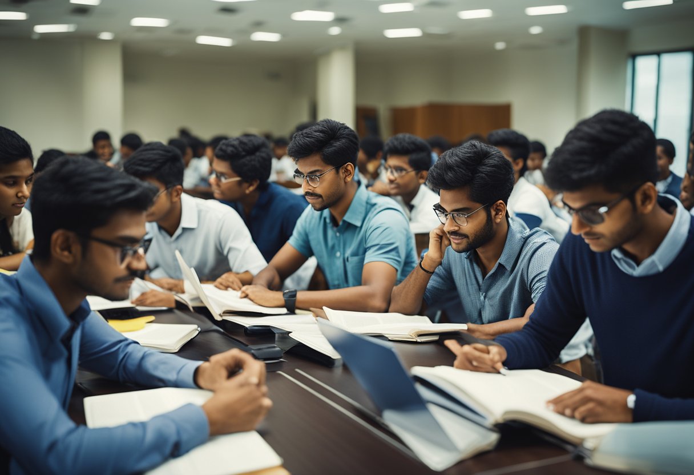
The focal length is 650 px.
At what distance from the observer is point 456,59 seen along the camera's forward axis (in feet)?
48.9

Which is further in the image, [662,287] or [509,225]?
[509,225]

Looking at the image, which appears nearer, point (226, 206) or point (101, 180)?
point (101, 180)

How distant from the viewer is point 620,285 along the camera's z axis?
1384mm

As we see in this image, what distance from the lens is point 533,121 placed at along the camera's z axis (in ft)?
42.9

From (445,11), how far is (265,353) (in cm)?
869

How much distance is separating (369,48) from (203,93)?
4.70 m

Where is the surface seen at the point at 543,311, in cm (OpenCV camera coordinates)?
(48, 18, 159)

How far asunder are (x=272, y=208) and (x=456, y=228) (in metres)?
1.52

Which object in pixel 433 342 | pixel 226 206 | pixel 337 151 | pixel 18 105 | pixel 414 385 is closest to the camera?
pixel 414 385

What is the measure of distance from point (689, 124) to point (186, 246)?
9802 millimetres

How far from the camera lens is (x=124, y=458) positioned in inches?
40.2

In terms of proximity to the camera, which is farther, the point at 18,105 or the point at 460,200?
the point at 18,105

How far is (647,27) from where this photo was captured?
35.3 feet

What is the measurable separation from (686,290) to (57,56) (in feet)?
43.7

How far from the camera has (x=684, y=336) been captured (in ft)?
4.31

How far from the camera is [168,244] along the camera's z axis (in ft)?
9.41

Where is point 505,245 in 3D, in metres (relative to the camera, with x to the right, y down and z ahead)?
(0.49, 0.03, 2.03)

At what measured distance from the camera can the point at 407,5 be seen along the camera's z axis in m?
9.04

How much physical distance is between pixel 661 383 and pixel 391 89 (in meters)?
14.5

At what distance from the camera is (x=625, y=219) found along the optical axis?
1.26m

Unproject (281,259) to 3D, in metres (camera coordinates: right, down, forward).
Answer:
(-0.28, 0.09, 2.80)

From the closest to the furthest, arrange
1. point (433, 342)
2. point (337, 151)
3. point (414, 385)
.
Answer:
1. point (414, 385)
2. point (433, 342)
3. point (337, 151)
